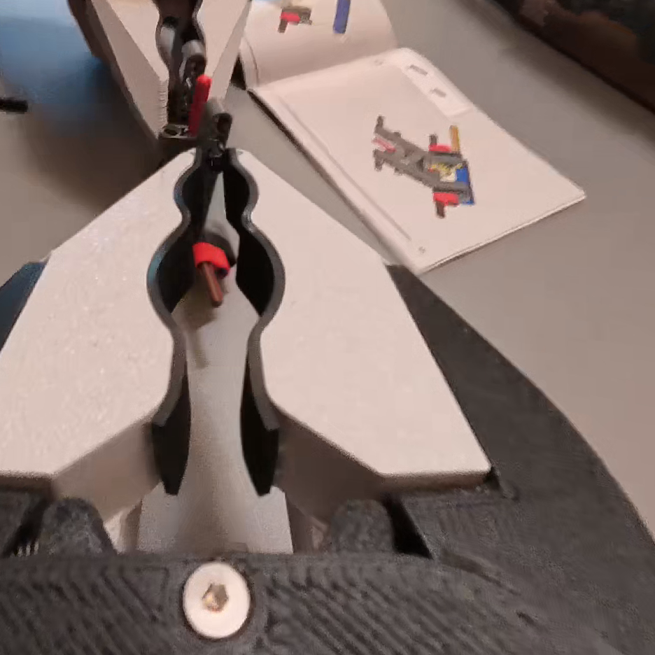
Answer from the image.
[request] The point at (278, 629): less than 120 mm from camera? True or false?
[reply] true
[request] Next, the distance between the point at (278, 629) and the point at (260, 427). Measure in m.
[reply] about 0.025 m
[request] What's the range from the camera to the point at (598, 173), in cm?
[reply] about 29.4 cm
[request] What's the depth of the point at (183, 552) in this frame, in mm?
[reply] about 166 mm
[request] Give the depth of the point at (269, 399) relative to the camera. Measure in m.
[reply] about 0.076 m
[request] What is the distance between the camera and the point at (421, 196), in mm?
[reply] about 260 mm
